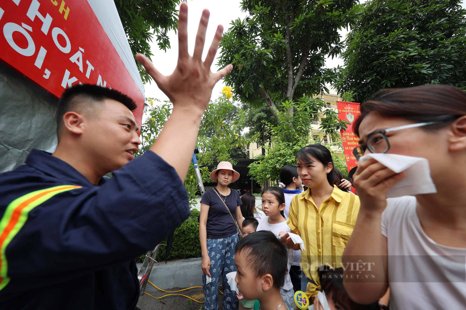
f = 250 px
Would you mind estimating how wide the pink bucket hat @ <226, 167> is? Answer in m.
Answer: 0.31
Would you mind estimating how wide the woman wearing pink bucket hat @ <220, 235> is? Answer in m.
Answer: 0.41
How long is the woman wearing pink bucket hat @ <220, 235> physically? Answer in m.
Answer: 1.54
